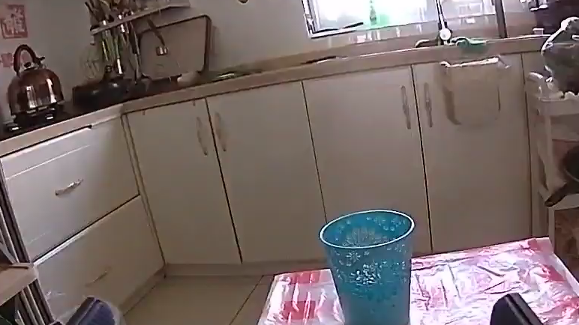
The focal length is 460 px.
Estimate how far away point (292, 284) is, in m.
0.842
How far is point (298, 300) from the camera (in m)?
0.782
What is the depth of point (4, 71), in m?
1.711
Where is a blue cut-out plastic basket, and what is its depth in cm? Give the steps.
Location: (367, 248)
Opposite edges: (332, 273), (410, 273)
Size in the image = 410 − 332 = 78 px
Physical size ≈ 11.0 cm
Depth = focal length × physical size / size in the image = 460 × 11.0 / 78 = 64.9 cm
